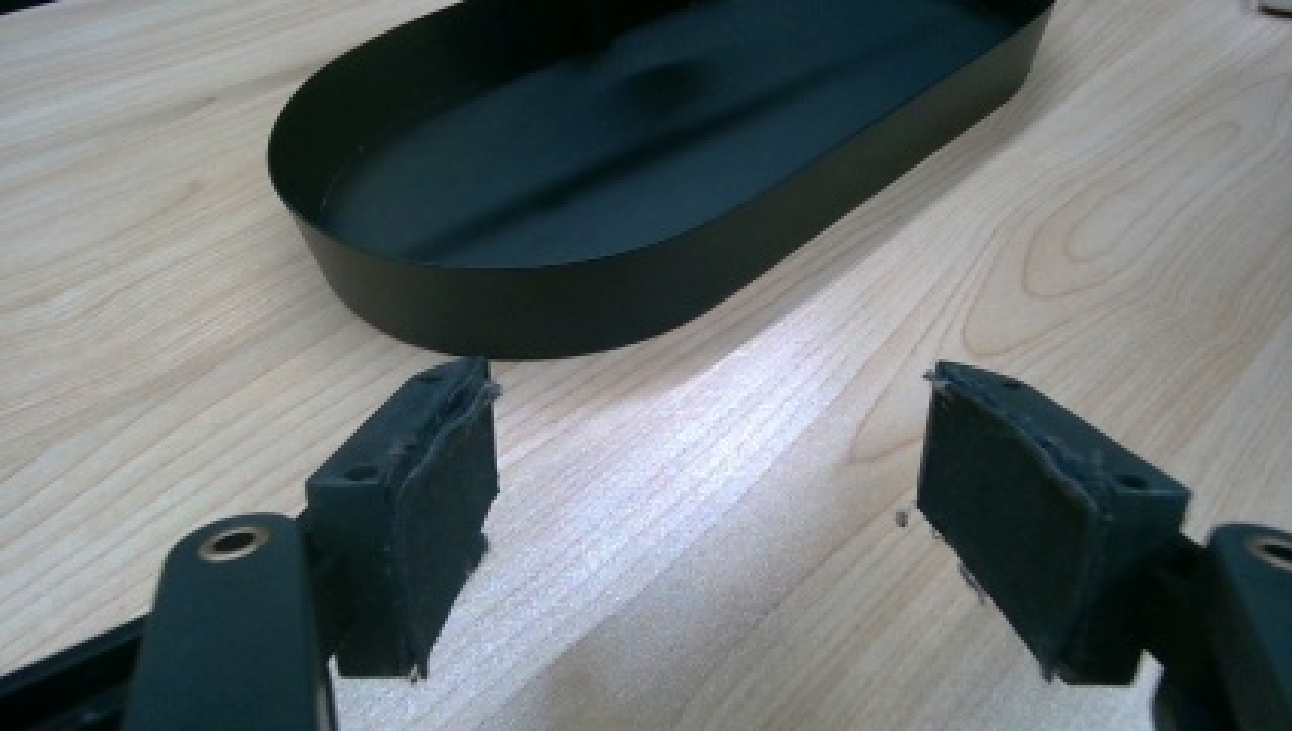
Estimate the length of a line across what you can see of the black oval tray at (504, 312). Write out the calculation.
Real size: about 18.0 cm
Opposite edges: (272, 179), (897, 179)
Size in pixels = 897 - 272 = 625 px
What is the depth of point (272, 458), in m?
0.15
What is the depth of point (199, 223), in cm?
21.1
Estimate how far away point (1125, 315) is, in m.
0.17
